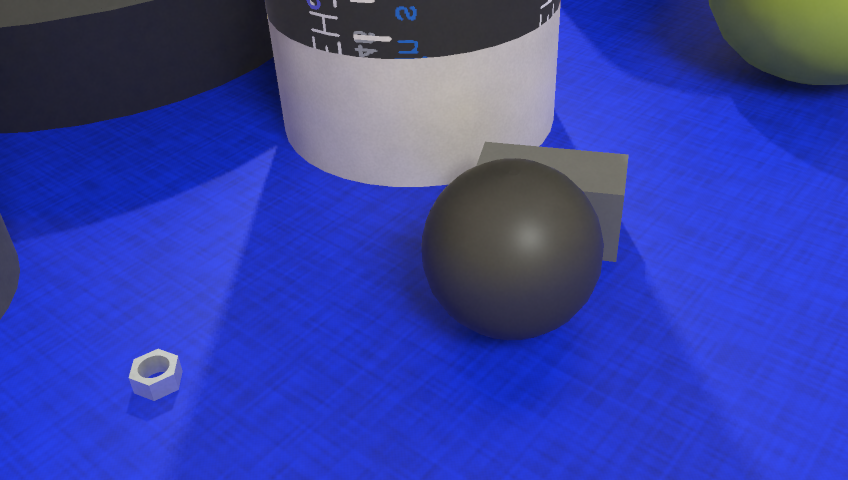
I need to know: is the spot at (663, 56) nearer the camera than the ball @ (512, 249) is? Reply YES or NO. -> NO
The nut @ (152, 367) vs the spot at (495, 30): is the first one farther from the camera? Reply YES or NO. -> NO
What's the depth to the spot at (806, 33) (centimetres)? Roughly is fine. -> 25 cm
